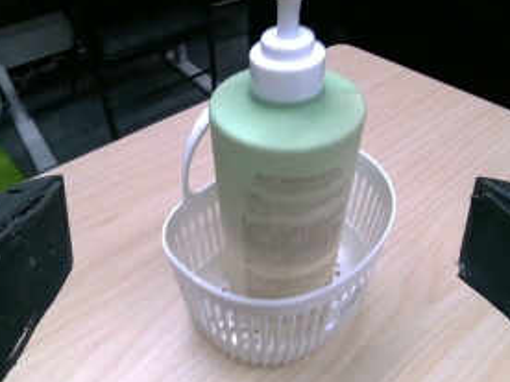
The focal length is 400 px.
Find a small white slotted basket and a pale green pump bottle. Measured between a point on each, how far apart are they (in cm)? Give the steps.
Small white slotted basket: at (268, 331), depth ≈ 24.8 cm
Pale green pump bottle: at (287, 107), depth ≈ 19.0 cm
Gap in the image plane ≈ 13.0 cm
Depth gap = 24.8 - 19.0 = 5.8 cm
Straight-line distance = √(gap in the image plane² + depth gap²) = √(13.0² + 5.8²) = 14.2 cm
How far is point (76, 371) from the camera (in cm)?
29.2
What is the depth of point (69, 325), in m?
0.320
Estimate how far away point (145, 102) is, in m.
1.690
